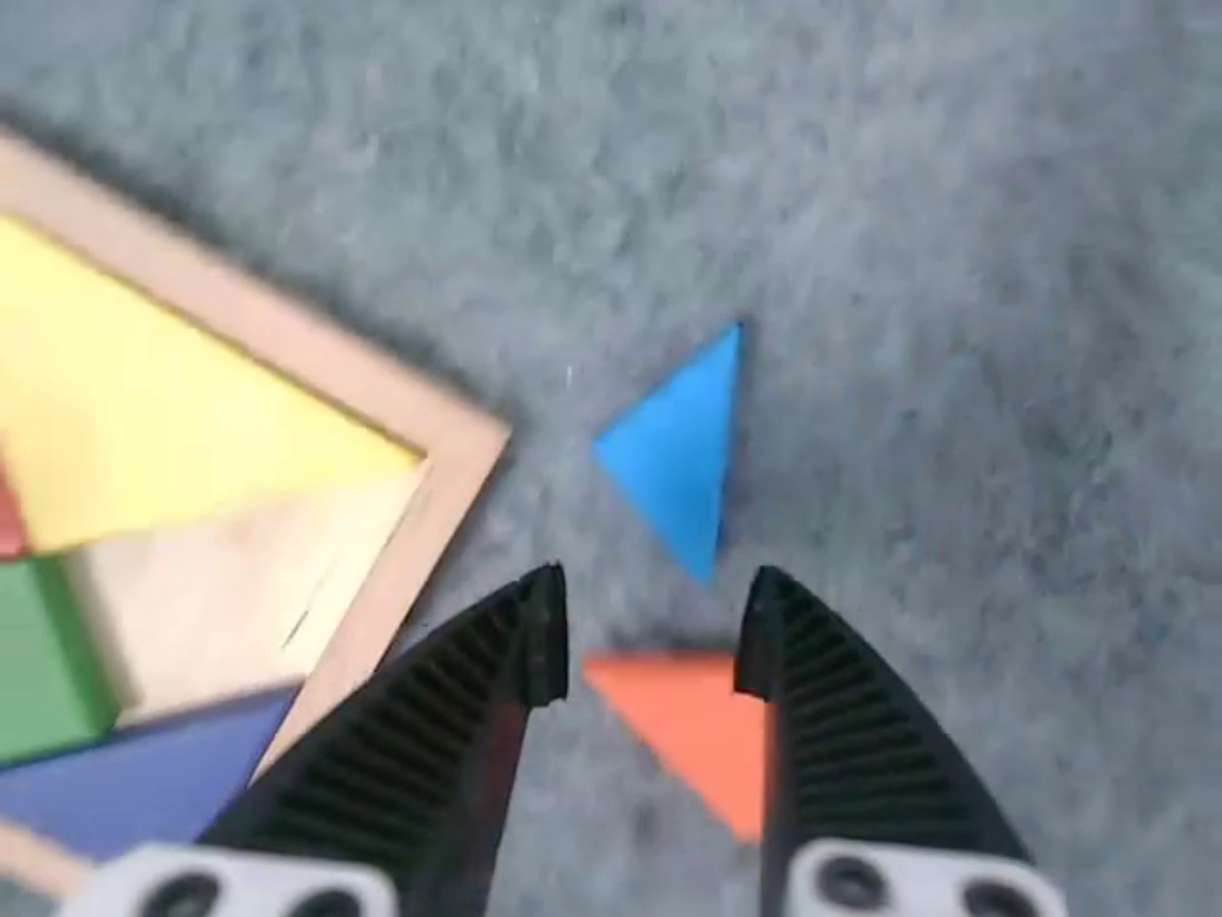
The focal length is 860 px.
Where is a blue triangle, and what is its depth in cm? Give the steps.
Position in the image: (663, 449)
Edges: (600, 435), (728, 453)
Size in the image = sqrt((728 - 600)^2 + (453 - 435)^2) = 129 px
True size ≈ 2.4 cm
Distance = focal length * true size / size in the image = 860 * 2.4 / 129 = 16.0 cm
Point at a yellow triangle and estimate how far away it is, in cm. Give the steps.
Position in the image: (138, 421)
Edges: (91, 540), (211, 336)
Size in the image = sqrt((211 - 91)^2 + (540 - 336)^2) = 237 px
True size ≈ 4.3 cm
Distance = focal length * true size / size in the image = 860 * 4.3 / 237 = 15.6 cm
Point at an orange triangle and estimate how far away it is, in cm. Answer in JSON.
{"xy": [680, 705], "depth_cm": 16.3}
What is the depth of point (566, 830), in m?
0.18
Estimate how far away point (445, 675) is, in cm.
10.6
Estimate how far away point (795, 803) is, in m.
0.09
